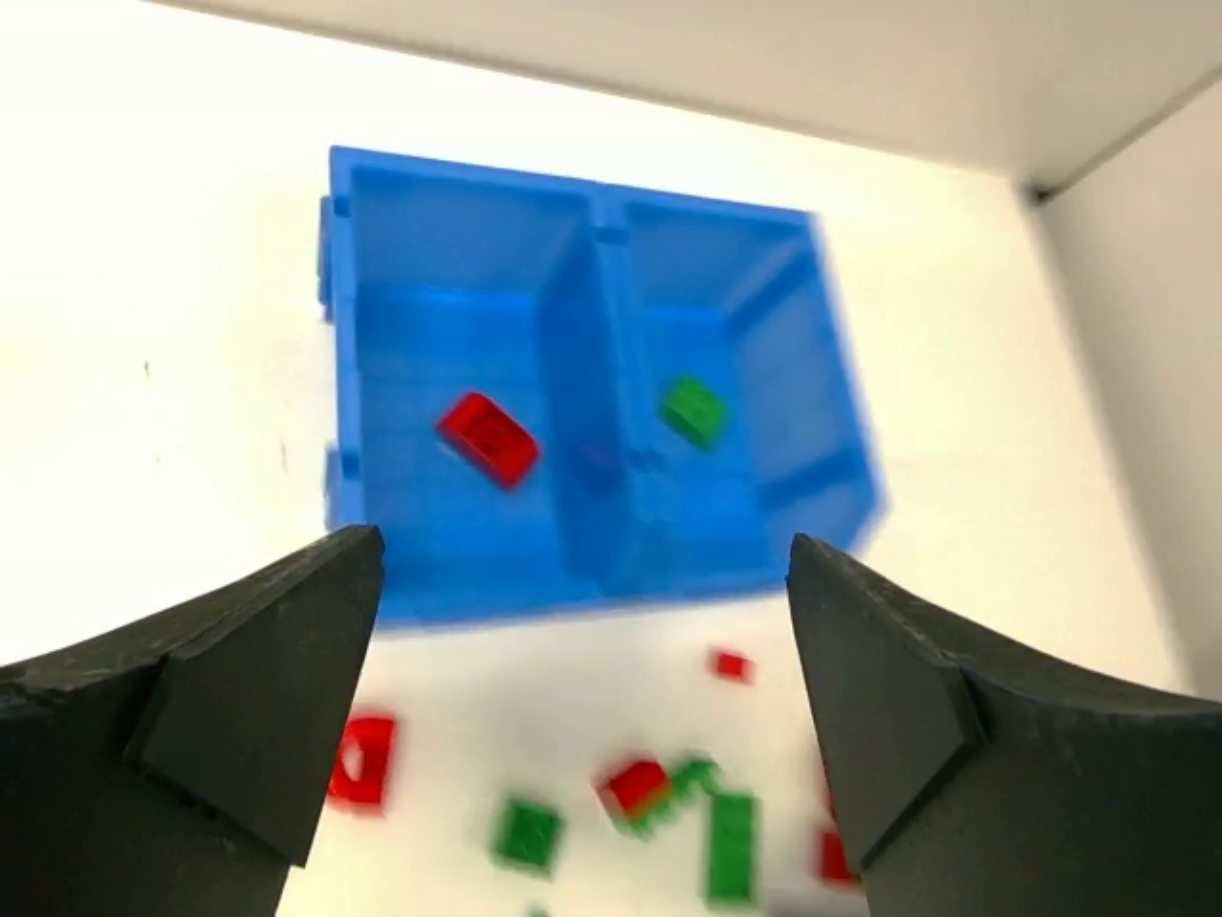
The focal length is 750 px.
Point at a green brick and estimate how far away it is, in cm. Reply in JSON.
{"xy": [732, 810], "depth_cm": 45.7}
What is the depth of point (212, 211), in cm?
45.4
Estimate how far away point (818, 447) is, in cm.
48.2
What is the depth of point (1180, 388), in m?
0.70
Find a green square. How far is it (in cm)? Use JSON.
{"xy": [527, 830], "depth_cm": 39.3}
